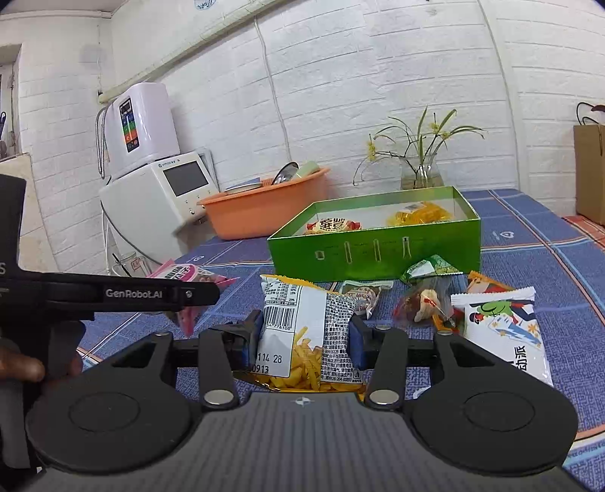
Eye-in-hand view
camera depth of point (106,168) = 89.7 centimeters
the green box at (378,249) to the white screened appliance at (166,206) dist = 68.0 centimeters
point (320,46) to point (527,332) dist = 82.4 centimeters
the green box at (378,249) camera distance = 33.6 centimeters
